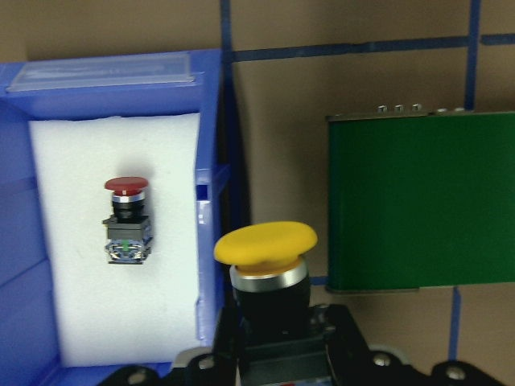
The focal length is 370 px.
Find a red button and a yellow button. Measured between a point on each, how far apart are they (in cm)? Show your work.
Red button: at (124, 185), depth ~ 32.7 cm
Yellow button: at (265, 248), depth ~ 14.3 cm
Difference across the image ~ 12.4 cm
Depth difference = 32.7 - 14.3 = 18.4 cm
Distance = sqrt(difference across the image**2 + depth difference**2) = sqrt(12.4**2 + 18.4**2) = 22.2 cm
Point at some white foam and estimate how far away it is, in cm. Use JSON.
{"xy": [124, 314], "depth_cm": 38.5}
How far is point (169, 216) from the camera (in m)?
0.366
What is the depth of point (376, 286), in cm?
33.6
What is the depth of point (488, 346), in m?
0.423
